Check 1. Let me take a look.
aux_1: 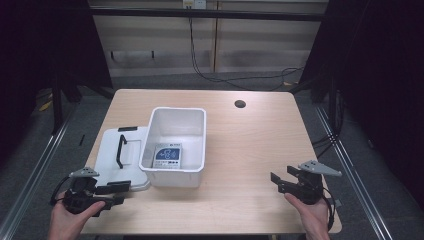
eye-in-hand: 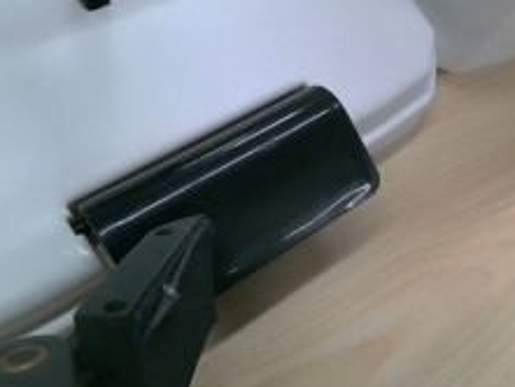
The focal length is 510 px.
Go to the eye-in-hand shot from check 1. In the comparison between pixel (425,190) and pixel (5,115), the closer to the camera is pixel (5,115).
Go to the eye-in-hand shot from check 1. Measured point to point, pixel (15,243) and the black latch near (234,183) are 5 cm apart.
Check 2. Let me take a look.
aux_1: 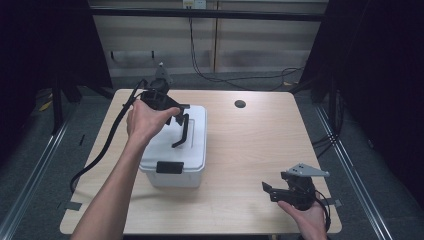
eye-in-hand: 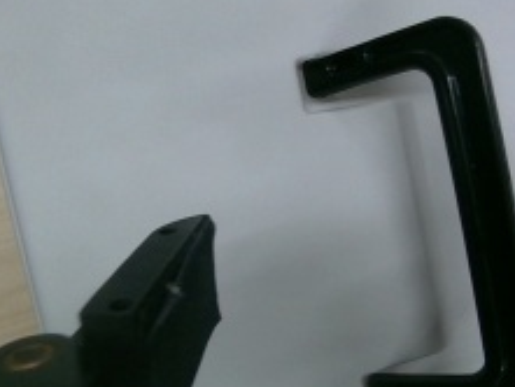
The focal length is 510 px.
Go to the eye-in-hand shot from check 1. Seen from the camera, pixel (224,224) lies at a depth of 12 cm.
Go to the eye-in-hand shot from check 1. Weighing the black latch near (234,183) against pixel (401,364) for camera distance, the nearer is the black latch near (234,183).
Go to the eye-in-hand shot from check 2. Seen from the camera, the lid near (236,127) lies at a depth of 15 cm.
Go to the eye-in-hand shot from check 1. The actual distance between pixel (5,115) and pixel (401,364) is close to 13 cm.
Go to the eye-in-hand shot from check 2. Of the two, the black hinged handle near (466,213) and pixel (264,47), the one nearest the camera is the black hinged handle near (466,213).
